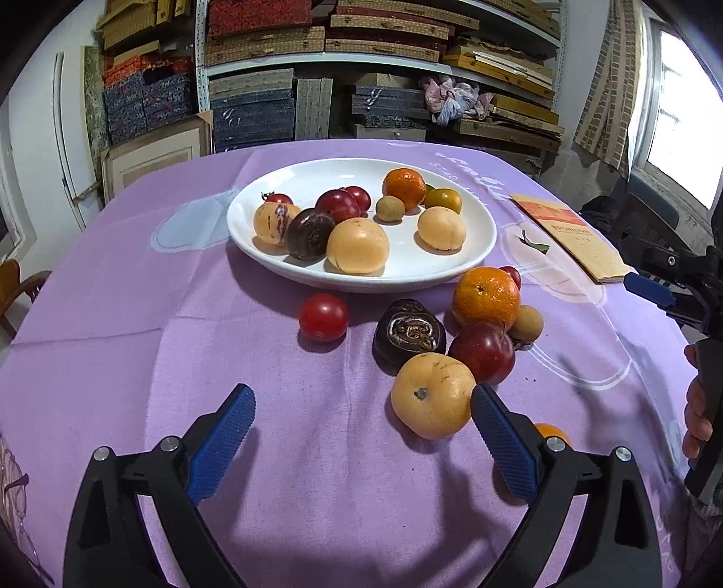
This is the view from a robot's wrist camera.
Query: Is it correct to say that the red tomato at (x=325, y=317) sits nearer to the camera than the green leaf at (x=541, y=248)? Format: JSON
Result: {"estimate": "yes"}
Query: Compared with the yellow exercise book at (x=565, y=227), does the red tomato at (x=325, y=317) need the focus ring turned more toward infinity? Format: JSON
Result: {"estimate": "no"}
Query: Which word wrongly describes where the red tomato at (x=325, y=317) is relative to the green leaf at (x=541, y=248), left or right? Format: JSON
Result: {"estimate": "right"}
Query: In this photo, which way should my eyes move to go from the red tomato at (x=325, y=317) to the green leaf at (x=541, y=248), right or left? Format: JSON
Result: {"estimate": "right"}
